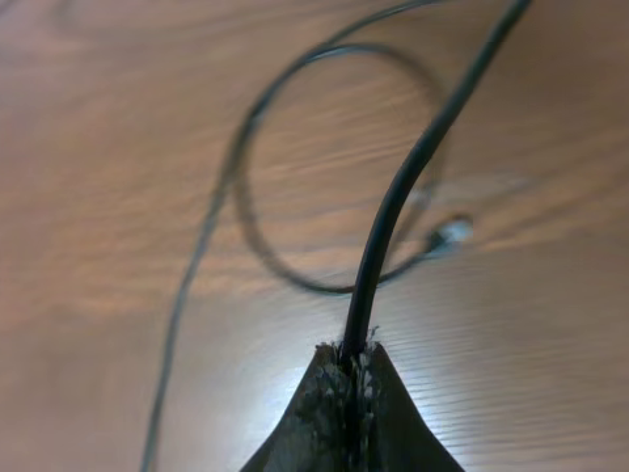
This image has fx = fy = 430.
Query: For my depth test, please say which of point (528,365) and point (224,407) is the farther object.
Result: Point (224,407)
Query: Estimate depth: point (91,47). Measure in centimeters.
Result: Approx. 36.0 centimetres
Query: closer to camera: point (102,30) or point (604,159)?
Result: Point (604,159)
